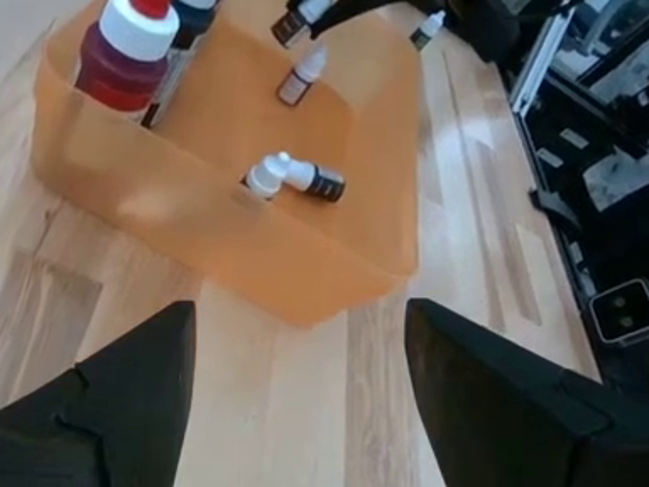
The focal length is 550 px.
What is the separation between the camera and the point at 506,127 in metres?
0.646

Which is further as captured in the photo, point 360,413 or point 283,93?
point 283,93

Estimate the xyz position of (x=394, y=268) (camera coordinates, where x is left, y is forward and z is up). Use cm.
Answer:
(-3.2, 26.7, -1.2)

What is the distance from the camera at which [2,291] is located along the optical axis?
0.204 m

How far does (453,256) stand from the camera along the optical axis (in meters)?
0.417

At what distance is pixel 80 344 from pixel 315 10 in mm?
251

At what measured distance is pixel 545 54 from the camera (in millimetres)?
703

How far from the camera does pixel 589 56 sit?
3.410 metres

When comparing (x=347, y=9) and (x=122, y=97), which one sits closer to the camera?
(x=122, y=97)

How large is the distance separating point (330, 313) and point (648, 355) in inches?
11.20

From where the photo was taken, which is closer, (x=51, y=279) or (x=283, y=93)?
(x=51, y=279)

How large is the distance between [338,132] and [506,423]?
0.366m

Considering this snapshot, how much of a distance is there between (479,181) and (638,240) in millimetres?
2193

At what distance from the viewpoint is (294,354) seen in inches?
10.88

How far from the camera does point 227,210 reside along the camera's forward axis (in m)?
0.230

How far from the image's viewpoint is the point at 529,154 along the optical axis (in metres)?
0.637

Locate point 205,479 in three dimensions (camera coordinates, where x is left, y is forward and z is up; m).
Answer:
(0.048, 0.214, -0.093)
